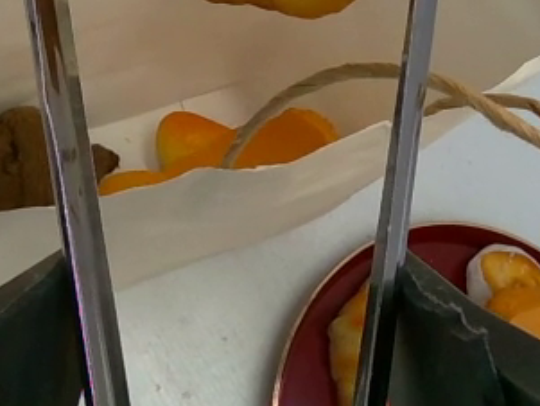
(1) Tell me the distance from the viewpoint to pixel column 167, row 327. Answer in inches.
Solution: Approx. 18.9 in
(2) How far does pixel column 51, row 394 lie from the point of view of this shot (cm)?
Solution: Approx. 11.7 cm
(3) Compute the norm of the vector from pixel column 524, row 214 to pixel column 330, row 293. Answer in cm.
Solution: Approx. 19.4 cm
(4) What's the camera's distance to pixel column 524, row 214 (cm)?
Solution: Approx. 58.9 cm
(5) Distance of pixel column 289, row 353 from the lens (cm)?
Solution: Approx. 48.0 cm
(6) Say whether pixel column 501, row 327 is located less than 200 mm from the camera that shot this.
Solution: Yep
